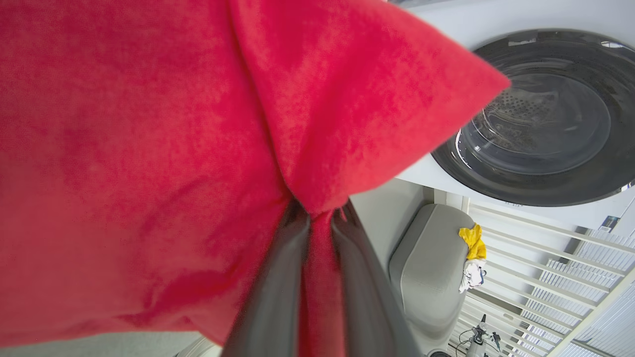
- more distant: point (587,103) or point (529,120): Point (529,120).
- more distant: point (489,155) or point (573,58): Point (489,155).
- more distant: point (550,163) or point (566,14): Point (550,163).
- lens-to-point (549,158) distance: 50.8cm.
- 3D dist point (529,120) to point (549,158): 9.7cm.
